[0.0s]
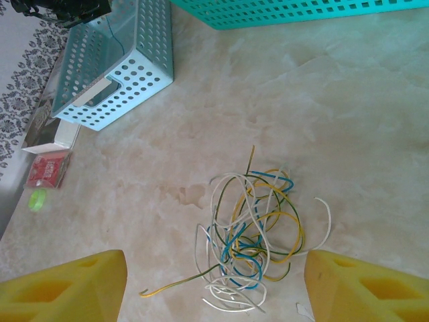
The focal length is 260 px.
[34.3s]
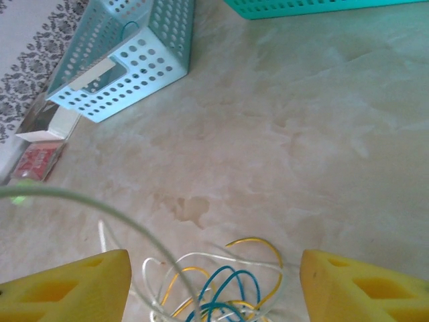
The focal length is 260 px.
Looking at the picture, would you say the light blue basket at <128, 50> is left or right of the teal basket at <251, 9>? left
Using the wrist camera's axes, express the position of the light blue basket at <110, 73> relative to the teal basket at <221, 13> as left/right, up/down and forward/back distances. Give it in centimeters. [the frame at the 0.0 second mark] 15.0 centimeters to the left, then 6.2 centimeters down, then 3.7 centimeters forward
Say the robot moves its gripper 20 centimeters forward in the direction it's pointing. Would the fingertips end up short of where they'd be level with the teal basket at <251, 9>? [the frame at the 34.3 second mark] yes
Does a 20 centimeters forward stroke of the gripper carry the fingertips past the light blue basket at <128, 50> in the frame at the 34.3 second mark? no
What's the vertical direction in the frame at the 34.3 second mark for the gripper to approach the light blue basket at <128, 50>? up
